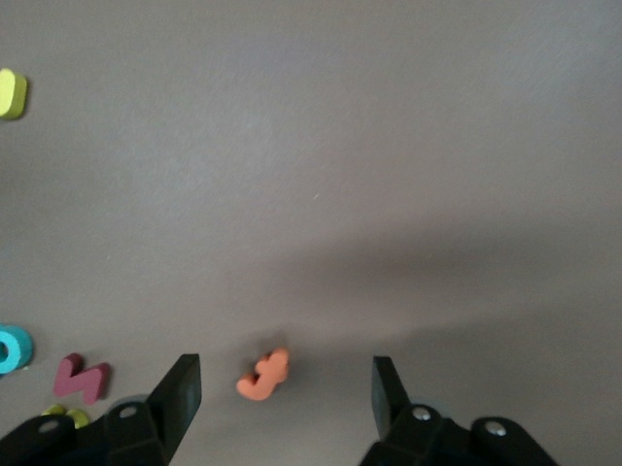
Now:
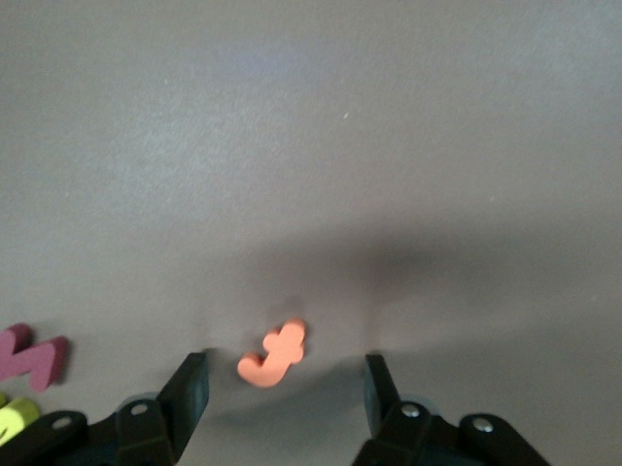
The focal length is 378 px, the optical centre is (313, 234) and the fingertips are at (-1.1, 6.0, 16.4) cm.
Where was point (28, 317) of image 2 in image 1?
[80, 349]
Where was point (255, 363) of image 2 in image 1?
[250, 382]
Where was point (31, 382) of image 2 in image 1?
[84, 397]
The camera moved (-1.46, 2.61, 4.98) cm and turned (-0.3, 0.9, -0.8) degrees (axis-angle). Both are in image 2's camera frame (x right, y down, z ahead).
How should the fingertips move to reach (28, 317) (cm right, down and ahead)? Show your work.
Same point in image 1: (80, 349)
Lens distortion: small
With the camera's turn undone = (80, 349) rotated by (0.3, -0.9, 0.8) degrees = (71, 345)
Shift in x = 71 - 28 = 43 px
Pixels from centre = 71 - 313 = -242 px
Depth = (focal length * move right - pixels from centre * move ahead) / shift = (378 * (-1.46) - (-242) * 4.98) / 43 = (-551.88 - (-1205.16)) / 43 = 653.28 / 43 = 15.2 cm
Right of the camera ~ -11.6 cm
Down from the camera ~ 3.4 cm
From the fingertips = (right, down, depth) - fingertips = (-11.6, 3.4, 15.2) - (-1.1, 6.0, 16.4) = (-10.5, -2.6, -1.2) cm
Between the fingers? no
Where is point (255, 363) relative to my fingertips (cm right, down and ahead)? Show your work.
Same point in image 1: (250, 382)
Lens distortion: small, but the parallax is too slight for a reliable depth
Depth ~ 14.9 cm
Right of the camera = (x - centre x) * depth / focal length = (255 - 313) * 14.9 / 378 = -2.3 cm
Down from the camera = (y - centre y) * depth / focal length = (363 - 234) * 14.9 / 378 = 5.1 cm
From the fingertips = (right, down, depth) - fingertips = (-2.3, 5.1, 14.9) - (-1.1, 6.0, 16.4) = (-1.2, -0.9, -1.5) cm
Between the fingers? maybe
